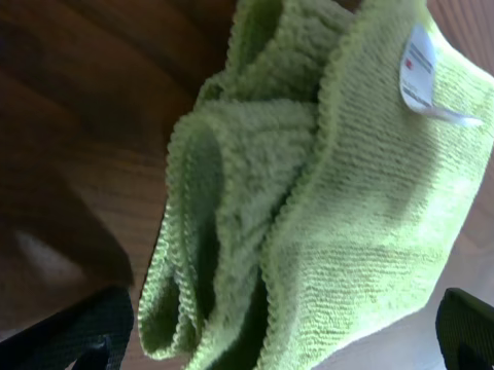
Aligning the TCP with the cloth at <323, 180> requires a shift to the right.
